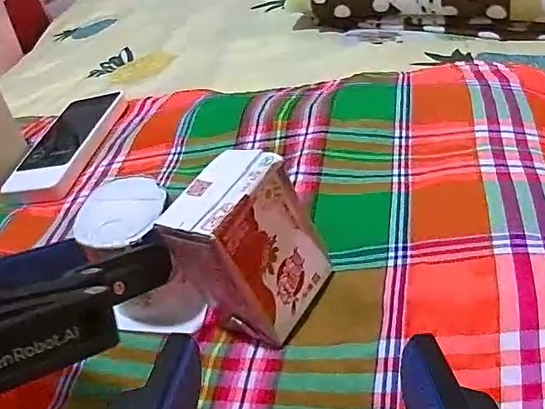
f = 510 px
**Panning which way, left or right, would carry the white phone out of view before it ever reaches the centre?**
right

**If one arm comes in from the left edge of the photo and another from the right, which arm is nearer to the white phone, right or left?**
left

